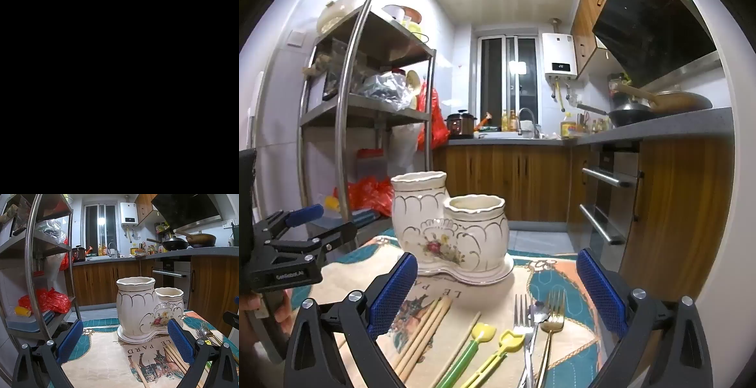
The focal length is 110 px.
Of the two, point (x=135, y=280) and the white holder seen at (x=139, y=309), which is closest to the camera?
(A) point (x=135, y=280)
(B) the white holder seen at (x=139, y=309)
Answer:
(B) the white holder seen at (x=139, y=309)
farther from camera: point (x=188, y=254) or point (x=120, y=327)?
(A) point (x=120, y=327)
(B) point (x=188, y=254)
Answer:
(B) point (x=188, y=254)
dist point (x=111, y=343) to the white holder seen at (x=139, y=309)?
(A) 1.5 in
(B) 2.7 in
(C) 4.9 in
Answer:
(C) 4.9 in
is point (x=119, y=271) more distant from the lens than point (x=111, y=343)
(A) No
(B) Yes
Answer:
(B) Yes
I want to know how far point (x=136, y=322) is from the camera.
(A) 14.1 in
(B) 4.5 in
(C) 8.0 in
Answer:
(C) 8.0 in
does point (x=158, y=312) sit further than 3.6 in away from the lens
(A) Yes
(B) No
Answer:
(A) Yes
